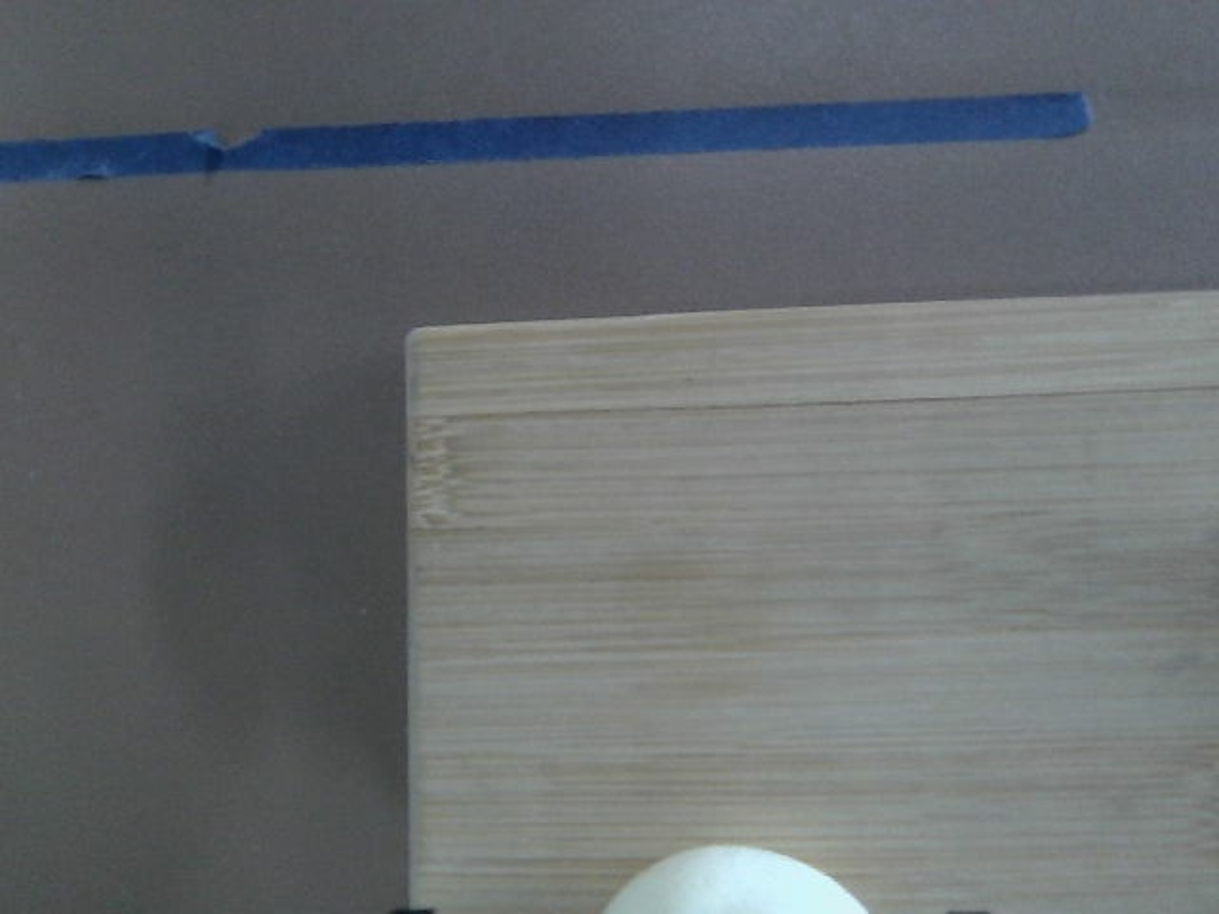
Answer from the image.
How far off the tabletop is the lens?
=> 195 mm
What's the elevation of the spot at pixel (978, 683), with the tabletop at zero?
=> 18 mm
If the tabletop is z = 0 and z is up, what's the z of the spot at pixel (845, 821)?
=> 18 mm
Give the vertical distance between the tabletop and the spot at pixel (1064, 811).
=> 18 mm
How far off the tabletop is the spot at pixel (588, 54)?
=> 0 mm
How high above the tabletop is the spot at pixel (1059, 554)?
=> 18 mm
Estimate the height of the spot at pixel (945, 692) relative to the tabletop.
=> 18 mm
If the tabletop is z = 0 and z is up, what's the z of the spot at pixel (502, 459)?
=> 17 mm
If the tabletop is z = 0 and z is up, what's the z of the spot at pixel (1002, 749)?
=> 18 mm
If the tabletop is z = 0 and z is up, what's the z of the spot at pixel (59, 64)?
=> 0 mm
